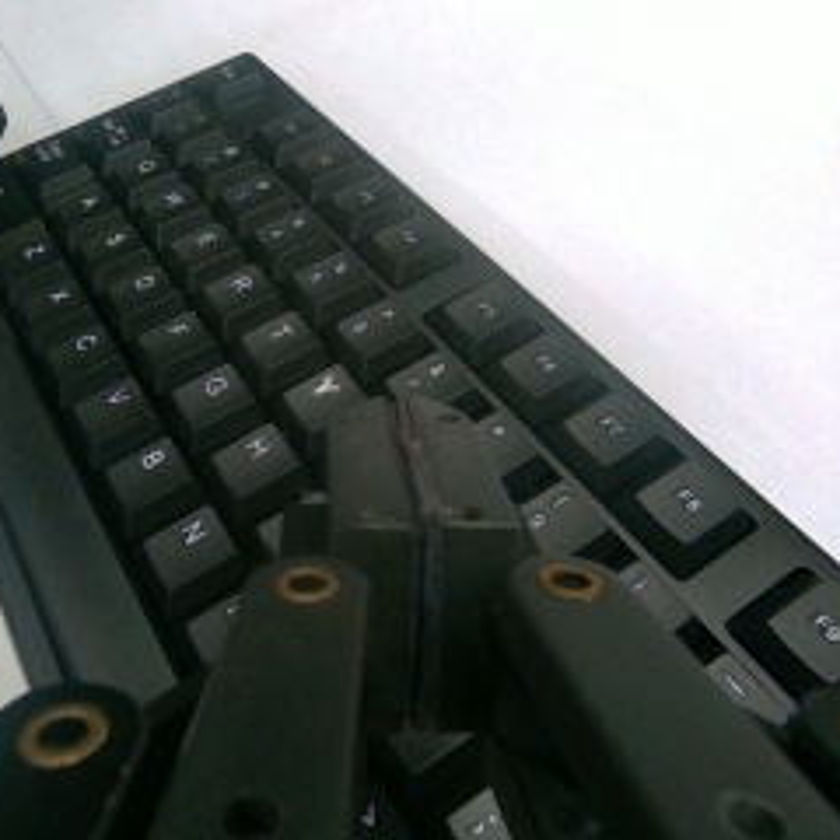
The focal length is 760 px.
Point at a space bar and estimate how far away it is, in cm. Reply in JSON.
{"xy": [106, 645], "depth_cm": 13.1}
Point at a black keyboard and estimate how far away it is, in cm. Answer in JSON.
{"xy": [187, 281], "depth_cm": 18.2}
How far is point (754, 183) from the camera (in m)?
0.214
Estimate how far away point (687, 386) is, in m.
0.175
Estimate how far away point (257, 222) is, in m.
0.192
